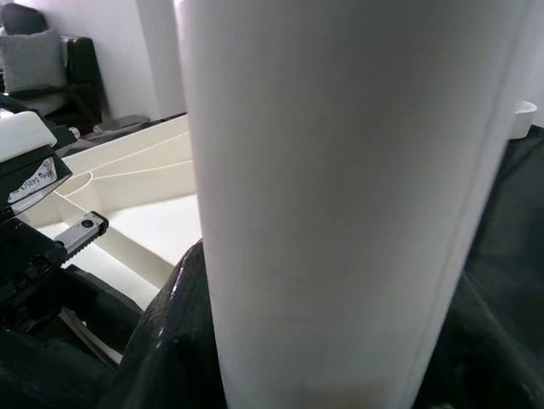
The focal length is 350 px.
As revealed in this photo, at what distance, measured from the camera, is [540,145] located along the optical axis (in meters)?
0.36

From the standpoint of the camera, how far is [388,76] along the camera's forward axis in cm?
4.3

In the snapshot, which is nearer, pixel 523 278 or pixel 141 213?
pixel 523 278

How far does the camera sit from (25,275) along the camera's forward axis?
0.484 ft

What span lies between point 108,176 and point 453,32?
0.958ft

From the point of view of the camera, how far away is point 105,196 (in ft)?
0.93

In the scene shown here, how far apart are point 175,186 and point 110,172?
6.7 centimetres

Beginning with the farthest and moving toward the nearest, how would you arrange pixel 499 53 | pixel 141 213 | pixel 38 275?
pixel 141 213, pixel 38 275, pixel 499 53

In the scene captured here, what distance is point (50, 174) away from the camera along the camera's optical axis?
14.0 centimetres

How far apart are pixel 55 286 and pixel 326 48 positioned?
0.576 ft

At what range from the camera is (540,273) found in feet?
0.65

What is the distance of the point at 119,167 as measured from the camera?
320 mm

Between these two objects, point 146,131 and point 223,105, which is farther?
point 146,131

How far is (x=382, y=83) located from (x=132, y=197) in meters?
0.28

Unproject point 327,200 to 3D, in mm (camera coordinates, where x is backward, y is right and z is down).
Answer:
(-51, 8, -1)

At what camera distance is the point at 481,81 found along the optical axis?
0.04 meters

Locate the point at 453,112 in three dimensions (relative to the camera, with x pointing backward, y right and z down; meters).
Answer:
(-0.046, 0.024, -0.012)

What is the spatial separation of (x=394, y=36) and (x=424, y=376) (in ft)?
0.18

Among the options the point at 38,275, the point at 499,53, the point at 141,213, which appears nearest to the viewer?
the point at 499,53

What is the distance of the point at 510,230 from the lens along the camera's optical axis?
0.23 m

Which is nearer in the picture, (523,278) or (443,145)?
(443,145)

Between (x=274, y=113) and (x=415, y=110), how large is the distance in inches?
0.74

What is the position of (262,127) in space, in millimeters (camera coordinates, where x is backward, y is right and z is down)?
(-49, -1, -11)
